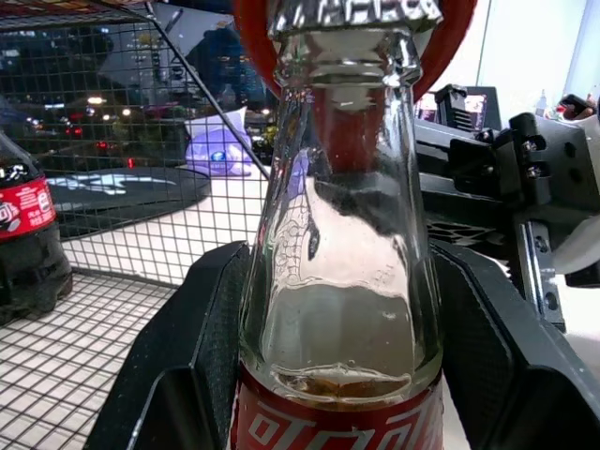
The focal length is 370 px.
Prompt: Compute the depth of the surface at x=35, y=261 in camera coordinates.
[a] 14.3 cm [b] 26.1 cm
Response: b

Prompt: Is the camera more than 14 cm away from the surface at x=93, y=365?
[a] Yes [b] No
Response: a

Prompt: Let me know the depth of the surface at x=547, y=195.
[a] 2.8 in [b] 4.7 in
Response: b

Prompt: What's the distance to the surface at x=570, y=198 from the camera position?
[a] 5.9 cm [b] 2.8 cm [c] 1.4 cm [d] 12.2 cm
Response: d

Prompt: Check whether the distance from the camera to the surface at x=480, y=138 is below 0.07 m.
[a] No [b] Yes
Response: a

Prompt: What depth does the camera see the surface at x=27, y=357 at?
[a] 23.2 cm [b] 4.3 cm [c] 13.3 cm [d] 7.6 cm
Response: a

